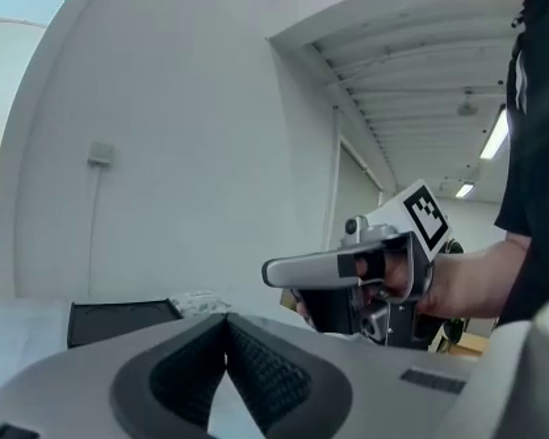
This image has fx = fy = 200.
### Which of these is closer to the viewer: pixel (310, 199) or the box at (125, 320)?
The box at (125, 320).

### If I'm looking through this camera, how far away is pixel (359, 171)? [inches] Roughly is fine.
133 inches.

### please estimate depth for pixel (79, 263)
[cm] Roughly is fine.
49 centimetres.

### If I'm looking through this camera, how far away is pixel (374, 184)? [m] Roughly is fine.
4.41 metres.

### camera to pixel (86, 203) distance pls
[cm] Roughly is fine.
50 centimetres.

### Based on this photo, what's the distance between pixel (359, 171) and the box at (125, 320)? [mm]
3691 millimetres.

